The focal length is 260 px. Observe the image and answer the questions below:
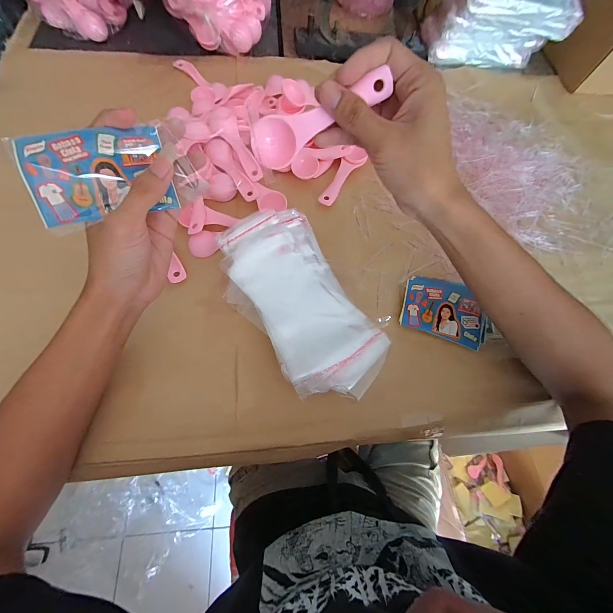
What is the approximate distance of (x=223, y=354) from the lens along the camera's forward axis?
28.1 centimetres

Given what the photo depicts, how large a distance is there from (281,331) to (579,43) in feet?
2.481

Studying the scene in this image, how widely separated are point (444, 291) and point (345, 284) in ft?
0.387

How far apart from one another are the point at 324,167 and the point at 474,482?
1124 millimetres

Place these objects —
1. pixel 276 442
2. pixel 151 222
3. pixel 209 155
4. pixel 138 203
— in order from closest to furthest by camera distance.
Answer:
pixel 138 203 < pixel 151 222 < pixel 276 442 < pixel 209 155

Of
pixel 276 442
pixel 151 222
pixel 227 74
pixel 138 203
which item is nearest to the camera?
pixel 138 203

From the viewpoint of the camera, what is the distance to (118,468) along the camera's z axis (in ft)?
0.836

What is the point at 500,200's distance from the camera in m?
0.365

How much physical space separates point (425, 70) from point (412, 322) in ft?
0.724

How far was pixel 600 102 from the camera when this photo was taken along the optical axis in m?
0.468

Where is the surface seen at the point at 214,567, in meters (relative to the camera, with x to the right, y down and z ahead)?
(-0.324, 0.917, 0.927)

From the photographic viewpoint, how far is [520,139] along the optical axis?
1.362 feet

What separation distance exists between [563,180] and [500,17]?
0.290 meters

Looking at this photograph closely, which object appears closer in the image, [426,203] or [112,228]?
[112,228]

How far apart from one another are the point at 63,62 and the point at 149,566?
128.6cm

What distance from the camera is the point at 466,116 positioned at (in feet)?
1.394

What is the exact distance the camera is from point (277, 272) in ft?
0.932

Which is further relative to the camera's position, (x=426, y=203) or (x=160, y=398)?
(x=160, y=398)

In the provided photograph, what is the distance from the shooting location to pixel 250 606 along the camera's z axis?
0.264m

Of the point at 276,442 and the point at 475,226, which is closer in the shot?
the point at 475,226

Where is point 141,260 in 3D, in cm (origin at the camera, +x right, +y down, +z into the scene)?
(-13.1, -3.7, 20.9)

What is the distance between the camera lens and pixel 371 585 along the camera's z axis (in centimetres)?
25.2

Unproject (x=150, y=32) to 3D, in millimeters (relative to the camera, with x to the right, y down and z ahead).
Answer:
(-274, -481, 465)
